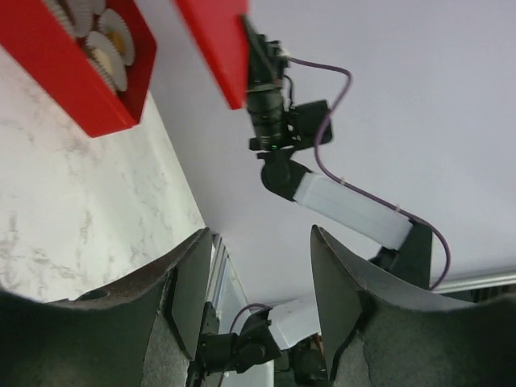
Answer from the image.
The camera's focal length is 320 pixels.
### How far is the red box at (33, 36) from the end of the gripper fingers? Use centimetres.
Approximately 30.1 cm

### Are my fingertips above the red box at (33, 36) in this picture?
No

